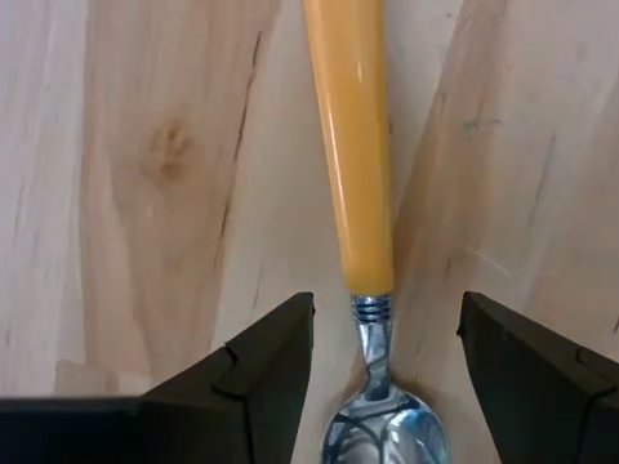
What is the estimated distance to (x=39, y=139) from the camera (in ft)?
0.38

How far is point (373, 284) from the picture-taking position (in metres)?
0.11

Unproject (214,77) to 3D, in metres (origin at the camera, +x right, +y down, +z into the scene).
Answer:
(-0.024, -0.039, 0.110)

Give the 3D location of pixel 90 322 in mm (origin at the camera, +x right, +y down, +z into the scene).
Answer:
(-65, 27, 132)

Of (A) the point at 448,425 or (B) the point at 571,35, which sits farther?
(A) the point at 448,425

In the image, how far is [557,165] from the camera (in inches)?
4.41

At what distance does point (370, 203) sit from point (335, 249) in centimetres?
2.4

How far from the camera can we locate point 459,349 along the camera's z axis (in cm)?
13.0

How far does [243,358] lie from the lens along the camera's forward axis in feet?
0.23

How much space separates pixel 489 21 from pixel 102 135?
0.10 meters

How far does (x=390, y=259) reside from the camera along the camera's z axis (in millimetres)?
110

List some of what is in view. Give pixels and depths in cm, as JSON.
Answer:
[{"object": "orange-handled spoon", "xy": [352, 168], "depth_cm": 10.0}]

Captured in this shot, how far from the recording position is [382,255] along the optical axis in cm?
10.7

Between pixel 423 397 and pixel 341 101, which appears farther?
pixel 423 397

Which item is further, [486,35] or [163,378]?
[163,378]

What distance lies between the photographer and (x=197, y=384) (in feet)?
0.21

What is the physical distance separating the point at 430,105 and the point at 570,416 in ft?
0.26

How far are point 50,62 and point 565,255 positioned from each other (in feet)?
0.49
